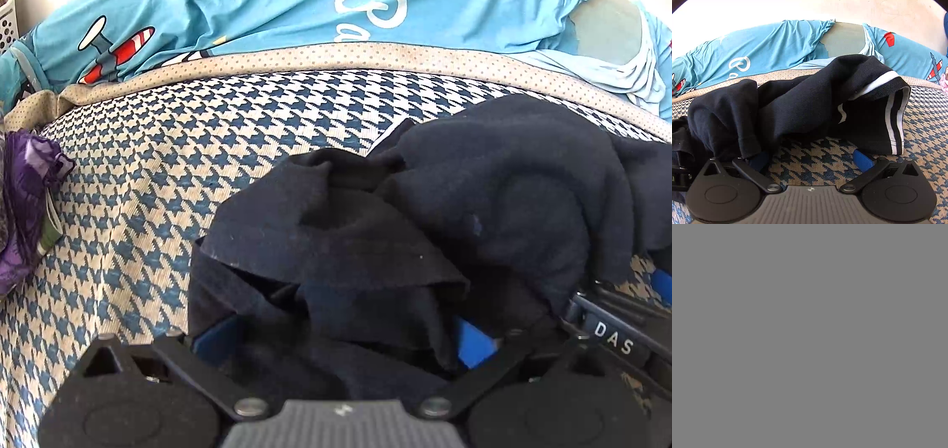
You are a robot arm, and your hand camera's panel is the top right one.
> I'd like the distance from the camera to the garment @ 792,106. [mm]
96 mm
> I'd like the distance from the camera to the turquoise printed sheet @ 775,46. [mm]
305 mm
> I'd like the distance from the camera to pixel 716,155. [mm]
87 mm
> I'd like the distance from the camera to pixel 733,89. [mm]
96 mm
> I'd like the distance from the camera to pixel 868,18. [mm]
325 mm
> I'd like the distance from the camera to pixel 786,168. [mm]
139 mm
